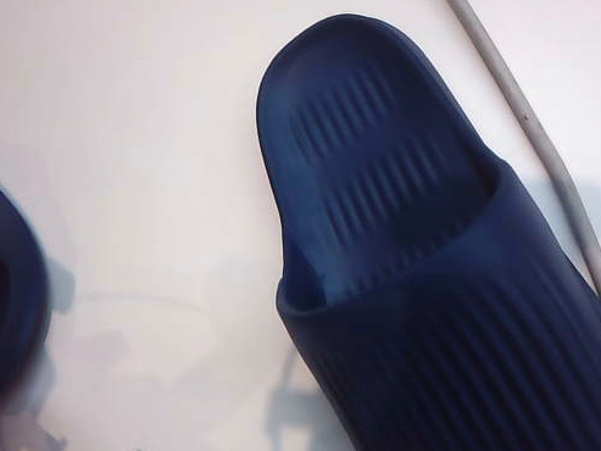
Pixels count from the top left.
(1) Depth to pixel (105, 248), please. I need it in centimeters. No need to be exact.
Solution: about 35 cm
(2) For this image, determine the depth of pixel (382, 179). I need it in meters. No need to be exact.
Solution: about 0.24 m
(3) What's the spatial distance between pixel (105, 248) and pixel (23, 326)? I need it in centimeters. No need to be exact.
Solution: about 6 cm
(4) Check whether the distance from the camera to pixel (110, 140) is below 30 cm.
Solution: nope
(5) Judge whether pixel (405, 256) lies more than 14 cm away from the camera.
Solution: yep
